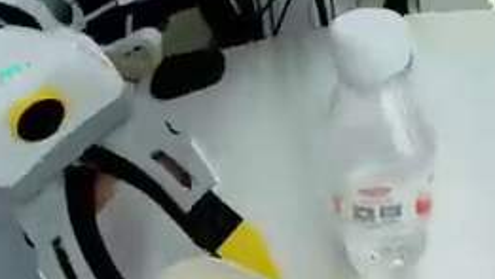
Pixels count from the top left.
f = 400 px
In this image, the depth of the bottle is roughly 17.0 cm.
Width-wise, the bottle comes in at 4.9 cm.
